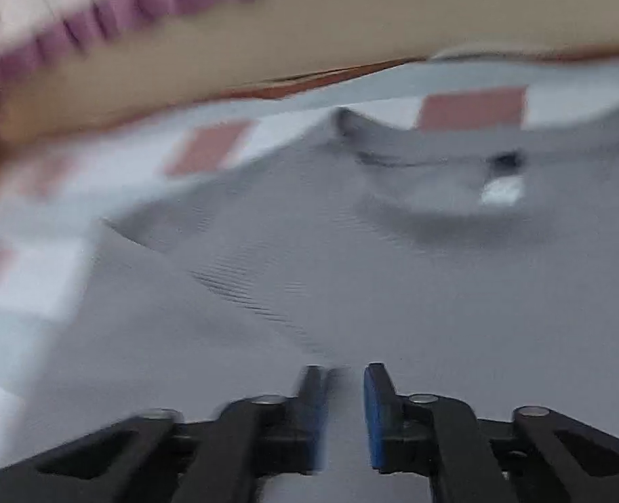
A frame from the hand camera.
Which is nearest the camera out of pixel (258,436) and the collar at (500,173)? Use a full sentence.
Looking at pixel (258,436) and the collar at (500,173), the camera sits closer to pixel (258,436).

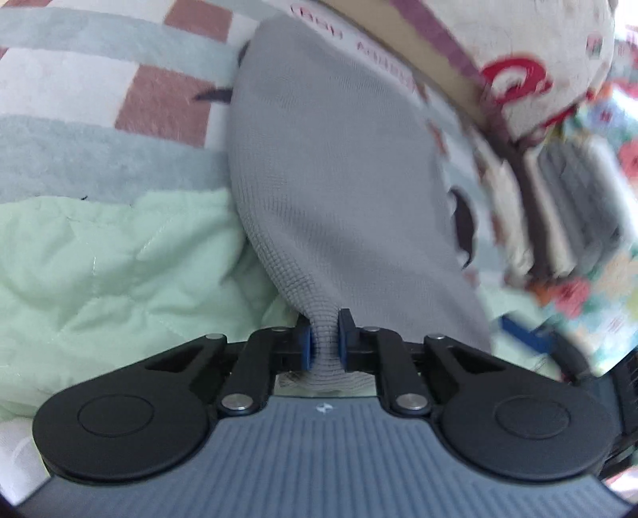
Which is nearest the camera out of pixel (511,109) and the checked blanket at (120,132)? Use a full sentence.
Looking at pixel (511,109) and the checked blanket at (120,132), the camera sits closer to the checked blanket at (120,132).

